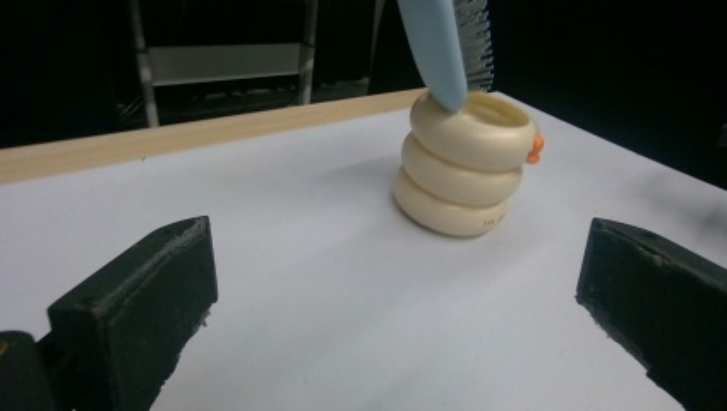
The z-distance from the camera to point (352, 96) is 228.0 centimeters.
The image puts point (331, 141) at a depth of 41.4 centimeters.
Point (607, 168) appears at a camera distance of 48.3 centimeters.
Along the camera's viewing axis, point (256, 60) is 165.0 centimeters out.
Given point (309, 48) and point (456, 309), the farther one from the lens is point (309, 48).
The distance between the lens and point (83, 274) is 21.8 centimeters.
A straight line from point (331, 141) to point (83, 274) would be 26.1 centimeters long.
